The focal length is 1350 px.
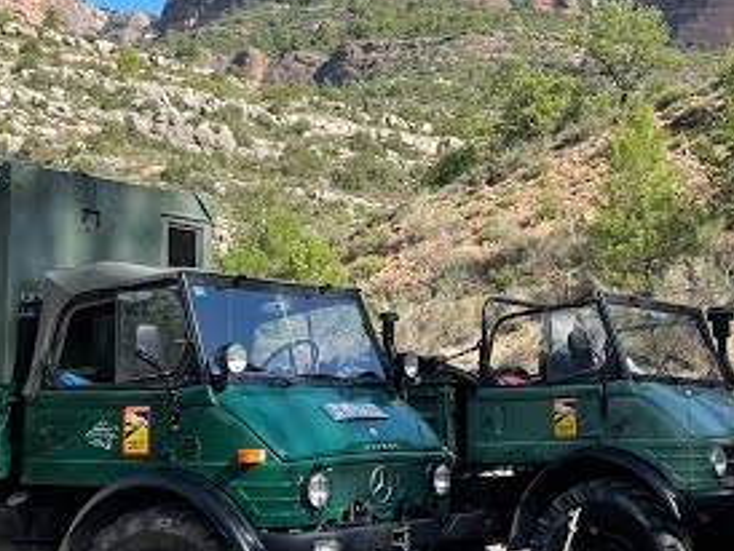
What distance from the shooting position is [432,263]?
3724cm

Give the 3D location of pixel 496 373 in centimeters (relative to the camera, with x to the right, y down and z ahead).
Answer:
(100, 75, 1029)

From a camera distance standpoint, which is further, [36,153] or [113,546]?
[36,153]

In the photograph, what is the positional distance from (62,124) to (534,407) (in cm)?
5134

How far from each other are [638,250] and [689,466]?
68.8ft

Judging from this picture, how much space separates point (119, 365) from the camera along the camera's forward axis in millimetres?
7823

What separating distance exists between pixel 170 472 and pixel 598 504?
320cm

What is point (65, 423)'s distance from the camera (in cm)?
785

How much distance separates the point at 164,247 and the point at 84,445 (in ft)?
6.09

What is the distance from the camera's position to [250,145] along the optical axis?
63.9 meters

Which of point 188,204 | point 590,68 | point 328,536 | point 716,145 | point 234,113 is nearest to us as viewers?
point 328,536

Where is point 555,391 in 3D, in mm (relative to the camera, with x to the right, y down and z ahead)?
(1379, 851, 9787)

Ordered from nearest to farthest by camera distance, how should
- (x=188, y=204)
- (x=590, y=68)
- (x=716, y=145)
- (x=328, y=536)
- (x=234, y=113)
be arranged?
(x=328, y=536) → (x=188, y=204) → (x=716, y=145) → (x=590, y=68) → (x=234, y=113)

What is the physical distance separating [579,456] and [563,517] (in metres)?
0.48

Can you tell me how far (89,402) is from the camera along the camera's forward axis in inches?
306

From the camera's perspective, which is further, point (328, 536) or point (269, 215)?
point (269, 215)

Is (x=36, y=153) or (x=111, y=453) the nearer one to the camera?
(x=111, y=453)

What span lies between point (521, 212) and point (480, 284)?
470cm

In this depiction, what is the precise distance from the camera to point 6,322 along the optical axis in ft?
26.5

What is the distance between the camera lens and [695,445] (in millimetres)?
9019

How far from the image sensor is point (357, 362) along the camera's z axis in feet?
27.6

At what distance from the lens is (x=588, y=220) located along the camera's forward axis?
1333 inches

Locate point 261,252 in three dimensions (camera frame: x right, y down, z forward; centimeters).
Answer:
(-255, -57, 3362)
